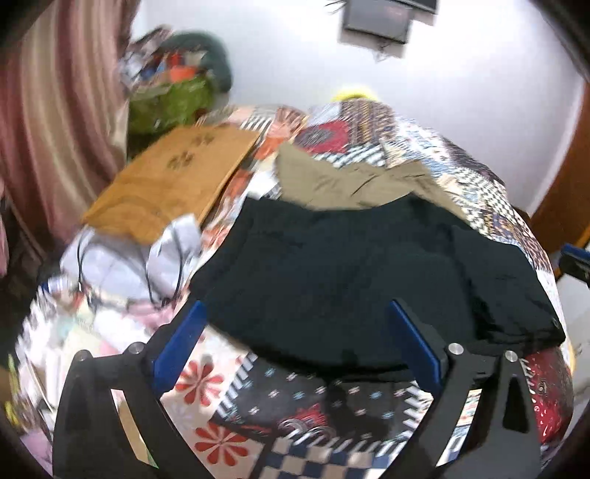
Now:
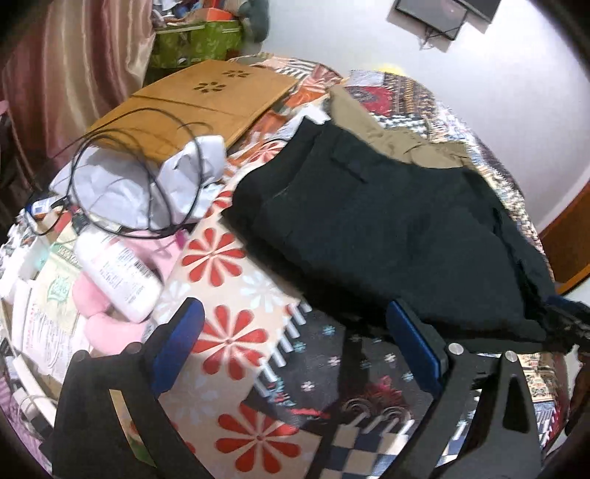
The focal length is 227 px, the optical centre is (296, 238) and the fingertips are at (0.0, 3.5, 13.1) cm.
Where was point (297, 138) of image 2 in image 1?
[239, 220]
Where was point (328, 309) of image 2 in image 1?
[270, 357]
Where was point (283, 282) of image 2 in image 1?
[235, 341]
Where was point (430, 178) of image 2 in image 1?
[371, 219]
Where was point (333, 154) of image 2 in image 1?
[270, 228]
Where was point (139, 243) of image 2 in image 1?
[145, 314]
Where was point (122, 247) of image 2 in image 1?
[132, 318]
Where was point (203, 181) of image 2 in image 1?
[184, 259]
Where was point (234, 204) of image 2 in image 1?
[192, 294]
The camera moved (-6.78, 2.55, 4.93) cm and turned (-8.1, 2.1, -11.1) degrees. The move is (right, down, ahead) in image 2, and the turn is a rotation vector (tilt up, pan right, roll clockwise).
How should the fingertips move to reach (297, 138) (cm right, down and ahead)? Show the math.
Match in image 1: (239, 220)
Lens distortion: small
Without the rotation = (239, 220) rotated by (8.1, -2.1, 11.1) degrees = (236, 175)
Shift in x = 236 − 297 = -61 px
Pixels from centre = 236 − 296 = -60 px
Depth = (focal length × move right − pixels from centre × move ahead) / shift = (227 × (-6.78) − (-60) × 4.93) / (-61) = (-1539.06 − (-295.8)) / (-61) = -1243.26 / (-61) = 20.4 cm
Right of the camera ≈ 0.1 cm
Down from the camera ≈ -9.5 cm
Offset = (right, down, depth) − fingertips = (0.1, -9.5, 20.4) − (0.0, 3.5, 13.1) = (0.1, -13.0, 7.3) cm
Between the fingers? no
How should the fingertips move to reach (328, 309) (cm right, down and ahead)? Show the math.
Match in image 1: (270, 357)
Lens distortion: too large to triangulate
Depth ≈ 13.9 cm
Right of the camera ≈ 2.0 cm
Down from the camera ≈ 4.6 cm
Offset = (right, down, depth) − fingertips = (2.0, 4.6, 13.9) − (0.0, 3.5, 13.1) = (2.0, 1.1, 0.8) cm
Between the fingers? maybe
